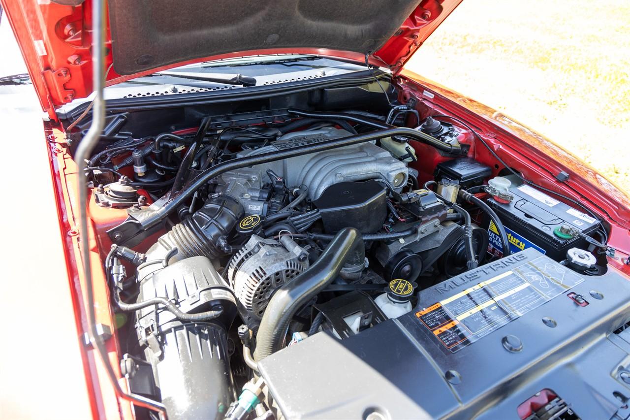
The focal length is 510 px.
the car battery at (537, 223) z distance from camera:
117.4cm
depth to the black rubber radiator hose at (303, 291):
83.4cm
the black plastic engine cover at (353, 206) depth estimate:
107.8cm
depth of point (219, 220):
107.0cm
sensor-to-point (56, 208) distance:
98.8cm
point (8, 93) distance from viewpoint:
126.6cm
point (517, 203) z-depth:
125.4cm
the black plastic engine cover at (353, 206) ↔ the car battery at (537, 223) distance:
44.7cm
